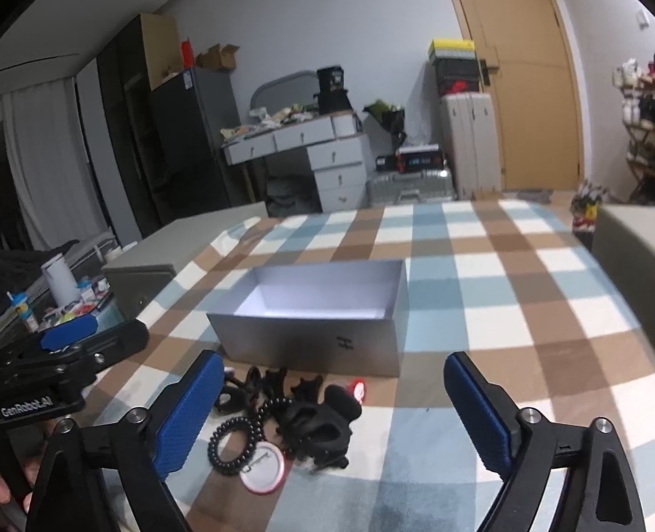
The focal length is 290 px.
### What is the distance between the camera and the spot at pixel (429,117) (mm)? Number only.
1830

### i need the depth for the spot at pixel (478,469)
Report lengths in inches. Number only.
5.3

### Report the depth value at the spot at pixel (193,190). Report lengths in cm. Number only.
208.1

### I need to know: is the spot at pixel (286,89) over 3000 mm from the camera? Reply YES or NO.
NO

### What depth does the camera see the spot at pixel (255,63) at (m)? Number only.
1.908

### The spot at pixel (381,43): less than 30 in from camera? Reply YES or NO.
NO

